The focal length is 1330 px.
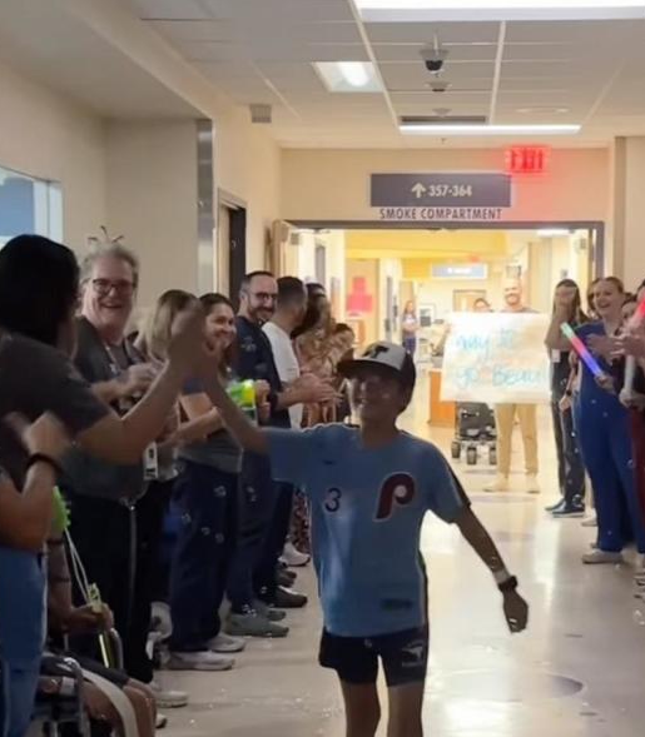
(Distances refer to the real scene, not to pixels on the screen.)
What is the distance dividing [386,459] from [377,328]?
70.8ft

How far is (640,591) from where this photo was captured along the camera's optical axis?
7.18 metres

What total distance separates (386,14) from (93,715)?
16.8 ft

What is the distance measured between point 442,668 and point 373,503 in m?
2.64

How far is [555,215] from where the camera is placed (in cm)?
1364

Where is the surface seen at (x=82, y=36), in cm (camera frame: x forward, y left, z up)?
(707, 124, 172)

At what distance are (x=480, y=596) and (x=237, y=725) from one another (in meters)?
2.68

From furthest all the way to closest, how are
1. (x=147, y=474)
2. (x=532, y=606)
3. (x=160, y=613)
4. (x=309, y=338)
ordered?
(x=309, y=338) > (x=532, y=606) > (x=160, y=613) > (x=147, y=474)

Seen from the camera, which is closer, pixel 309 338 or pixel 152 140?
pixel 309 338

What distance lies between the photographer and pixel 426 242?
1093 inches

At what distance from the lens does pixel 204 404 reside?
5339mm

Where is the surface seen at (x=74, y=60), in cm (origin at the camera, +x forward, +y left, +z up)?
(777, 141, 175)

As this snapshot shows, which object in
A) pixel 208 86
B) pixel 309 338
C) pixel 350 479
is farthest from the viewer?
pixel 208 86

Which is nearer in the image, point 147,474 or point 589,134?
point 147,474

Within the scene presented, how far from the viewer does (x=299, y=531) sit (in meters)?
8.71

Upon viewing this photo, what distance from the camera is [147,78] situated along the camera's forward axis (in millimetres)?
8335

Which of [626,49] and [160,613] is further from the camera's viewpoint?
[626,49]

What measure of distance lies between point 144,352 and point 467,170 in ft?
29.2

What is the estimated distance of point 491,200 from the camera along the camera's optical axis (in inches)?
531

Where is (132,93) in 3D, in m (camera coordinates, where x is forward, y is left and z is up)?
(8.92, 1.24, 1.80)

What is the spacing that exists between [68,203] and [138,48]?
1.70m

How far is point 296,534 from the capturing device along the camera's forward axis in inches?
342

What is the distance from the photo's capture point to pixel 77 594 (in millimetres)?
4380
